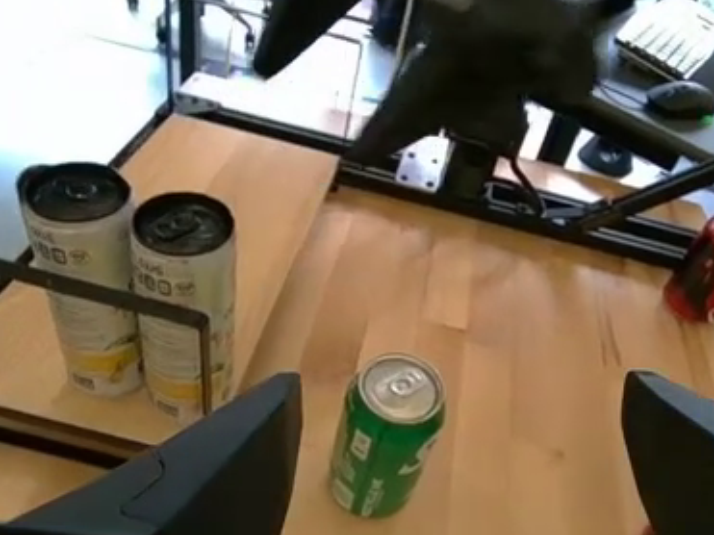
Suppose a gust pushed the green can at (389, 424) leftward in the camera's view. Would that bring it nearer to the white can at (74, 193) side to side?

yes

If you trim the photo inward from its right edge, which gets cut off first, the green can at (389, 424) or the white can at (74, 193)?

the green can

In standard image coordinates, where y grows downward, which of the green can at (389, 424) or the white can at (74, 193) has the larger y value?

the green can

